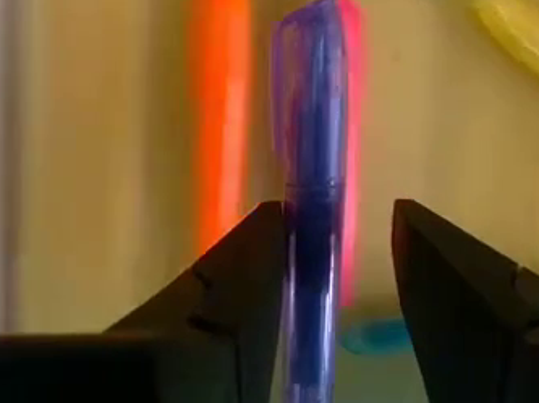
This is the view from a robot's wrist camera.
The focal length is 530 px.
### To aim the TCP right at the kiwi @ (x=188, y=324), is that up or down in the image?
Not in frame

### Robot, how far forward along the approach axis is the orange marker @ (x=222, y=83) from your fingertips, in cm? Just the number.
3.8

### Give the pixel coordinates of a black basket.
Not visible

### At which pixel can you see the purple marker, and how far away, in cm?
(x=311, y=115), 11.2 cm

